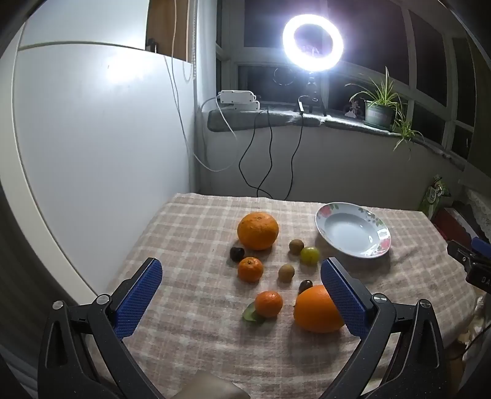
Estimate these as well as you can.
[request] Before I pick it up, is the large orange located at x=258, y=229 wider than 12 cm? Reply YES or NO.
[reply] NO
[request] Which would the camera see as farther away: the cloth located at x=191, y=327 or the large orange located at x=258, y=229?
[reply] large orange
